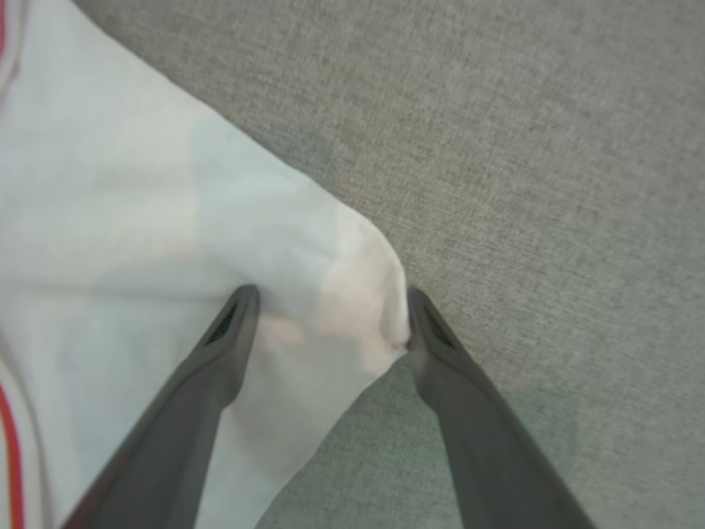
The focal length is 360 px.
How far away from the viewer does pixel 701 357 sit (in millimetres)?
116

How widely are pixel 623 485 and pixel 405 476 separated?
74 mm

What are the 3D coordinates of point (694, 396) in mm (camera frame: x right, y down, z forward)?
(107, 41, 119)

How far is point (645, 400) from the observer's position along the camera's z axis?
0.118 meters

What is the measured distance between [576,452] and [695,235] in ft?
0.245

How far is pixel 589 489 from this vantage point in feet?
0.400

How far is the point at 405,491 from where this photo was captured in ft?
0.359

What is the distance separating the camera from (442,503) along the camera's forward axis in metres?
0.113

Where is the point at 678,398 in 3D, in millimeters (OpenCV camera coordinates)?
(102, 42, 119)

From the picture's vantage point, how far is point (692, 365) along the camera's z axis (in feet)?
0.383

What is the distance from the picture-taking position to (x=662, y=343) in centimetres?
11.4

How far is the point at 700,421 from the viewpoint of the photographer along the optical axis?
0.119m

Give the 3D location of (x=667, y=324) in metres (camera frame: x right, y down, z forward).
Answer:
(0.094, 0.018, 0.113)

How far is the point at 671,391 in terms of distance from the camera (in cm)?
11.8
